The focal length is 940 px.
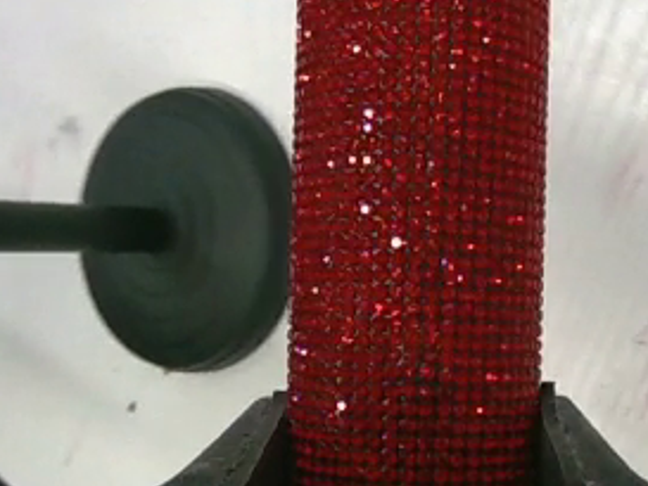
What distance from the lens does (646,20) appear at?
262 mm

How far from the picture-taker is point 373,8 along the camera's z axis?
127 millimetres

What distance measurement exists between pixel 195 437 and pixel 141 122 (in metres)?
0.125

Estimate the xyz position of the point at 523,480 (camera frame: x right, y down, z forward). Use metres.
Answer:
(0.027, 0.033, 0.125)

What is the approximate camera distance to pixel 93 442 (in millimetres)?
416

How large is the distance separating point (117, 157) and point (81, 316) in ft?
0.261

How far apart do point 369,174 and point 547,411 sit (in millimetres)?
41

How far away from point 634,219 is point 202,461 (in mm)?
186

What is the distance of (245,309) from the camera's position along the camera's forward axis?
34.3 cm

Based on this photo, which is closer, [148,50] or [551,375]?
[551,375]

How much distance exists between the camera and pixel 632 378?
26.3 centimetres

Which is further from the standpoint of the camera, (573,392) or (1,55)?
(1,55)

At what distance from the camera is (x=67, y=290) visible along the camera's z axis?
1.400 feet

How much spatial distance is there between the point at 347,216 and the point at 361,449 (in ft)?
0.101

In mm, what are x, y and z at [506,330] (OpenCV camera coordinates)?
(25, 12, 125)

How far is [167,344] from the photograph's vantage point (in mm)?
366

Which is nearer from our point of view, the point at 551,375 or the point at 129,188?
the point at 551,375

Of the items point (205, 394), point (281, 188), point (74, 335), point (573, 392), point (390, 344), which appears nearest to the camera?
point (390, 344)

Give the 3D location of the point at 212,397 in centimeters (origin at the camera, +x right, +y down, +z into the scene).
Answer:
(-4.3, 6.0, 37.1)

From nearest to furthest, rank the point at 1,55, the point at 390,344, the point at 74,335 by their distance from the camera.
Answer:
the point at 390,344 < the point at 74,335 < the point at 1,55

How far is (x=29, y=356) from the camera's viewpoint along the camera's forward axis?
44.4cm

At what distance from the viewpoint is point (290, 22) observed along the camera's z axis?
348 mm

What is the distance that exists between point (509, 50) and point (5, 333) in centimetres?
37.7
